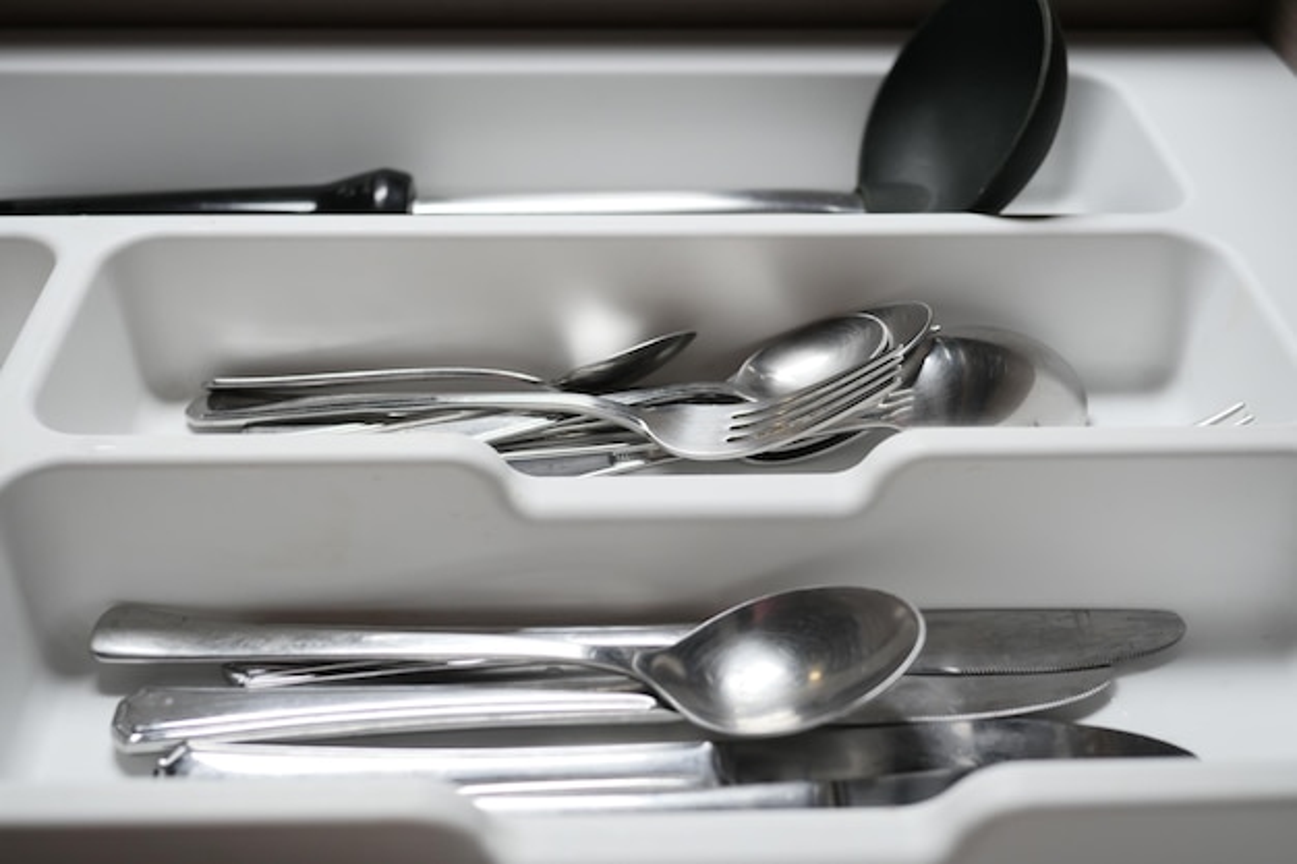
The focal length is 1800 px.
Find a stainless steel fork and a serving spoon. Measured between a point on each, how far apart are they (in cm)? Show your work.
Stainless steel fork: at (643, 419), depth ≈ 46.0 cm
Serving spoon: at (688, 674), depth ≈ 40.4 cm
Gap across the image ≈ 5.9 cm
Depth gap = 46.0 - 40.4 = 5.6 cm
Distance = √(gap across the image² + depth gap²) = √(5.9² + 5.6²) = 8.1 cm
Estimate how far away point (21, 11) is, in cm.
56.1
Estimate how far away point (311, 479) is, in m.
0.41
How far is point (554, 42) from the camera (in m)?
0.56
